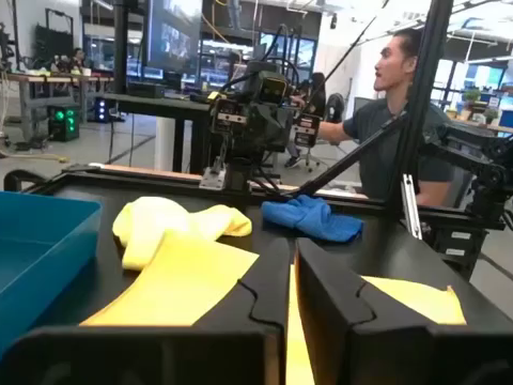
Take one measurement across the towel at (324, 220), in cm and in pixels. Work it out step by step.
Real size ~ 16.6 cm
Edges: (274, 202), (357, 233)
Size in pixels = sqrt((357 - 274)**2 + (233 - 202)**2) = 89 px
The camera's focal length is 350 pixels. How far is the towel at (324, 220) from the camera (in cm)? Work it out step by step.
Depth = focal length * real size / size in pixels = 350 * 16.6 / 89 = 65.3 cm
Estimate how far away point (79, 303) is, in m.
0.370
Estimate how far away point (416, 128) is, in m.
0.723
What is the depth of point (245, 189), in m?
0.770
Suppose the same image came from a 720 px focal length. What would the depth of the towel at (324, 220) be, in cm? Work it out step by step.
Depth = focal length * real size / size in pixels = 720 * 16.6 / 89 = 134.3 cm
